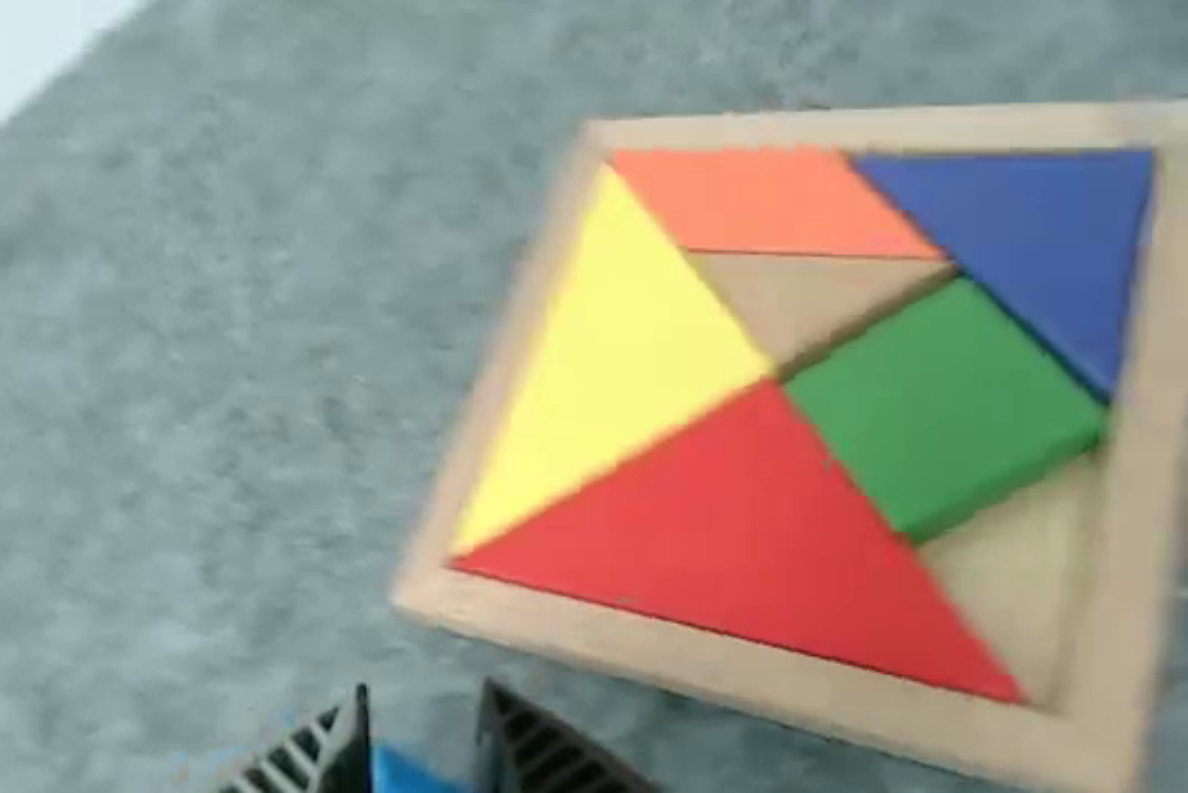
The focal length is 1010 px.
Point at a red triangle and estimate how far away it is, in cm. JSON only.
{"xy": [733, 530], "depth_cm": 17.4}
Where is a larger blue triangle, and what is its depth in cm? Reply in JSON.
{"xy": [1041, 228], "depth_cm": 17.3}
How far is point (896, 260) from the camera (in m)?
0.181
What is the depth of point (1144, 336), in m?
0.160
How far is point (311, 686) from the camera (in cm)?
20.8
